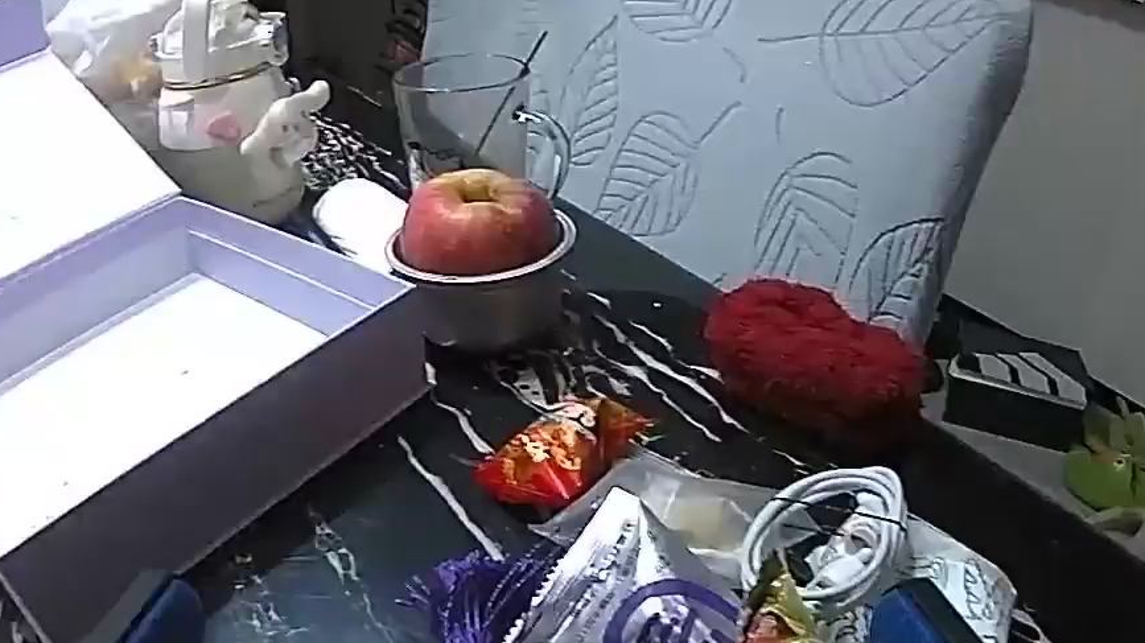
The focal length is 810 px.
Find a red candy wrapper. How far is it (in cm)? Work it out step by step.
Position in the image: (550, 460)
Edge pixels: (501, 500), (622, 407)
Size in the image = sqrt((622 - 501)^2 + (500 - 407)^2) = 153 px
True size ≈ 6.2 cm
Depth = focal length * true size / size in the image = 810 * 6.2 / 153 = 32.8 cm
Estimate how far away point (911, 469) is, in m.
0.331
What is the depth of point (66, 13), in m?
0.523
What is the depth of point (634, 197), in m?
0.632
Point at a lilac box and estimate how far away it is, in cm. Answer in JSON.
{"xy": [118, 363], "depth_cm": 41.8}
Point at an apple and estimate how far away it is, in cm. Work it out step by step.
Position in the image: (469, 221)
Edge pixels: (403, 223), (556, 223)
Size in the image = 556 - 403 = 153 px
True size ≈ 7.4 cm
Depth = focal length * true size / size in the image = 810 * 7.4 / 153 = 39.2 cm
